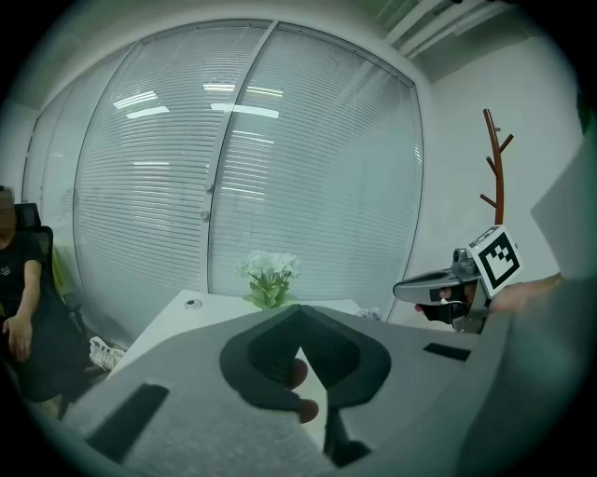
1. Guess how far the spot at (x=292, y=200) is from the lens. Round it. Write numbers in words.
twenty-two inches
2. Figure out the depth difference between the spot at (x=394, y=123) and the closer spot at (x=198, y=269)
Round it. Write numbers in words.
four inches
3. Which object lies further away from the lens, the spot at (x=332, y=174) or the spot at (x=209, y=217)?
the spot at (x=332, y=174)
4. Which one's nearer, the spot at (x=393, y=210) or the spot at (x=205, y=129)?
the spot at (x=205, y=129)
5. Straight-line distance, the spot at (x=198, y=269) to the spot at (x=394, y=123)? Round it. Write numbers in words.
fifty inches
